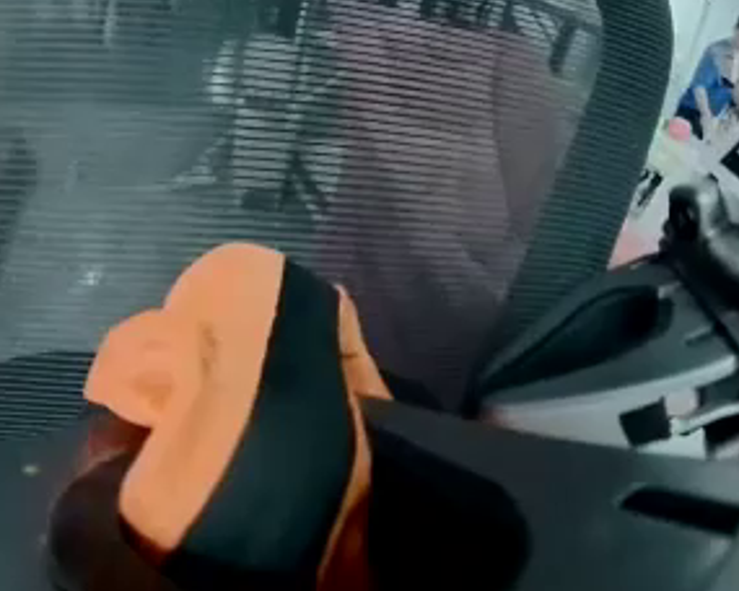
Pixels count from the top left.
[request] Depth of pixel (377, 76) from the viewer (mm)?
[reply] Around 180 millimeters
[request] Need to know the nearer one: pixel (574, 14) or pixel (53, 73).
[reply] Pixel (53, 73)
[request] How far is pixel (377, 76) away from pixel (195, 45) (mm)?
[reply] Around 93 millimeters
